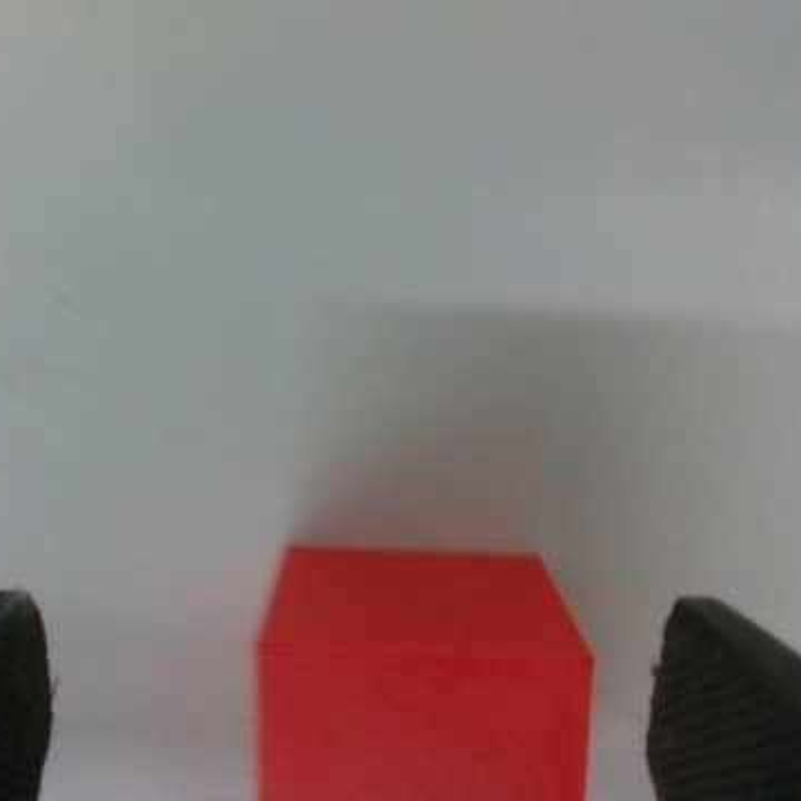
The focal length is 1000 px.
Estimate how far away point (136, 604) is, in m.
0.193
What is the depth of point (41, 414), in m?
0.190
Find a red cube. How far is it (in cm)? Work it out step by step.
Pixel: (423, 655)
Edges: (259, 674), (590, 674)
Apparent size = 590 - 259 = 331 px
True size: about 4.9 cm
Distance = focal length * true size / apparent size = 1000 * 4.9 / 331 = 14.8 cm
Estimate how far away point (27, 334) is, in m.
0.189
